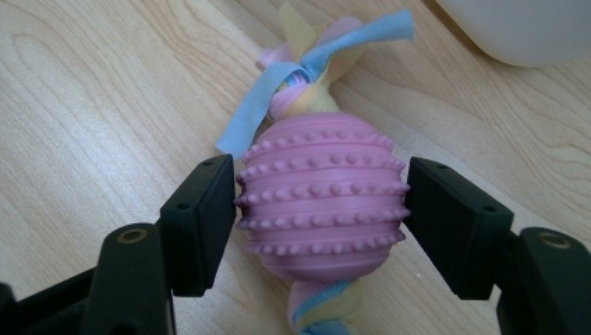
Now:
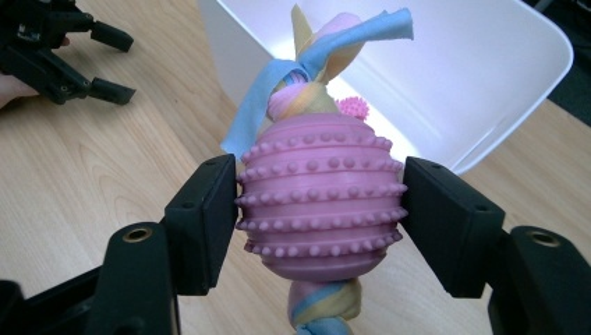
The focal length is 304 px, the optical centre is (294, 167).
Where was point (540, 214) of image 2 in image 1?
out of view
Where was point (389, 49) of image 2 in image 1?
out of view
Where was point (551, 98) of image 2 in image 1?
out of view
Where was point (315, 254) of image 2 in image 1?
moved
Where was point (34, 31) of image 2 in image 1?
out of view
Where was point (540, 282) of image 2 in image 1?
on the gripper
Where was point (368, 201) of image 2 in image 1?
moved
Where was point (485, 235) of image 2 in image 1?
on the gripper
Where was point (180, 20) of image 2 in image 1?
out of view
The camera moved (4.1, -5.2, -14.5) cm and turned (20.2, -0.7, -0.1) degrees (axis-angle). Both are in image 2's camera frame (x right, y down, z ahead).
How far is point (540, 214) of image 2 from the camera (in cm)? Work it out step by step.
Match in image 1: out of view, so can't triangulate
Estimated depth: about 31.5 cm
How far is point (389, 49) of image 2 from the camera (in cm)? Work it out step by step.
Match in image 1: out of view, so can't triangulate
Estimated depth: about 33.8 cm
